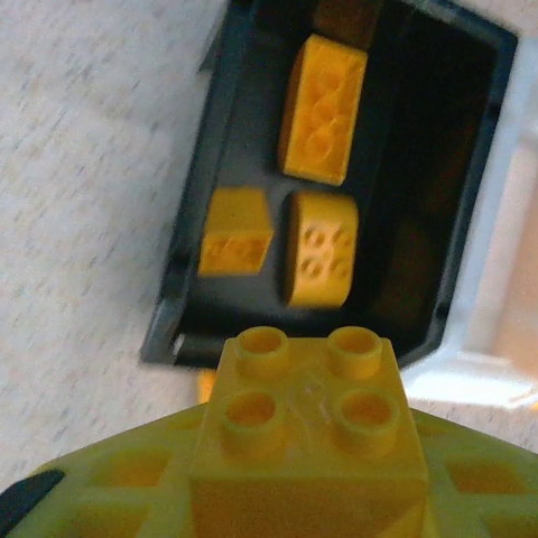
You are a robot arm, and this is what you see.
In a list sorted by increasing x-coordinate, would an object exactly at the image centre come before or after the black plastic bin at pixel (441,61)?
Answer:
before
If the robot shifts sideways to the camera's right, does it go toward or away from the black plastic bin at pixel (441,61)?
Answer:
toward
